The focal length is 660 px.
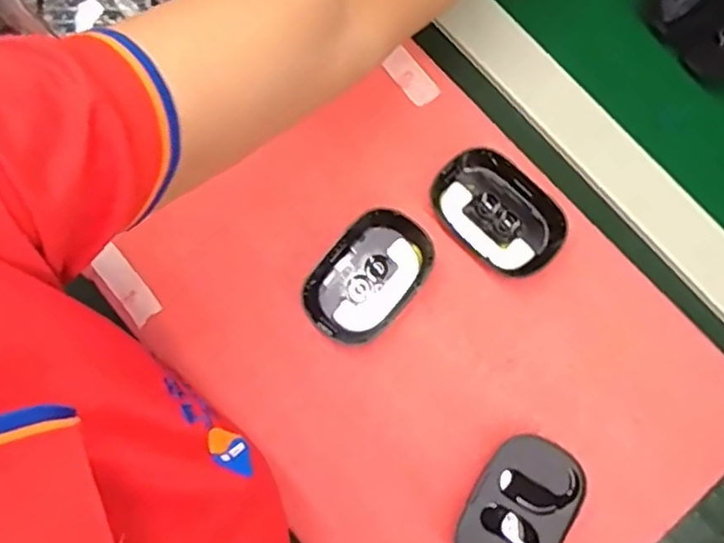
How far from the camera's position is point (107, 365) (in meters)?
0.248

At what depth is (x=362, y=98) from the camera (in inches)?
17.11

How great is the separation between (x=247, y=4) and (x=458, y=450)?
0.279 m

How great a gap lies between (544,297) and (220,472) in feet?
0.747

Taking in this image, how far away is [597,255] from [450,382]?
124mm

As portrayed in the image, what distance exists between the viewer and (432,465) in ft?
1.338

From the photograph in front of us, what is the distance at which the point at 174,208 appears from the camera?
16.83 inches

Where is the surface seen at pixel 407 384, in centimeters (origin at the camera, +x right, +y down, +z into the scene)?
(2.9, 7.2, 41.6)

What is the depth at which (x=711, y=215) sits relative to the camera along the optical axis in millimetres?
456

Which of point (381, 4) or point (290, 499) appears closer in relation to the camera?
point (381, 4)

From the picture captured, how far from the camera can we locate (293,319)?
42.4 cm

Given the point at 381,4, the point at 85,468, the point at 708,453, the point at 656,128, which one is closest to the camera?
the point at 85,468

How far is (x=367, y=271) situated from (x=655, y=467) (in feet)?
0.692

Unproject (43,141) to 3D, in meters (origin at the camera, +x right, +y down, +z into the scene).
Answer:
(-0.111, -0.045, 0.231)

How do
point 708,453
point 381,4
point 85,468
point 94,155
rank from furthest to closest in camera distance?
point 708,453, point 381,4, point 94,155, point 85,468

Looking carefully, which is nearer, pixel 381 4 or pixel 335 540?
pixel 381 4

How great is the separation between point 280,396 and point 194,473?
14.7cm

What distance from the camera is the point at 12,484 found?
7.50 inches

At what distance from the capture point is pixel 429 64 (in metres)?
0.477

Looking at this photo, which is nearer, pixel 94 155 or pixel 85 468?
pixel 85 468

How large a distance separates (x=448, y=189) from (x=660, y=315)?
0.513ft

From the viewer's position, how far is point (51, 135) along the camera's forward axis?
0.232 meters

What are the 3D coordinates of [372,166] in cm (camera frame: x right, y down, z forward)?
(0.7, -6.8, 43.0)
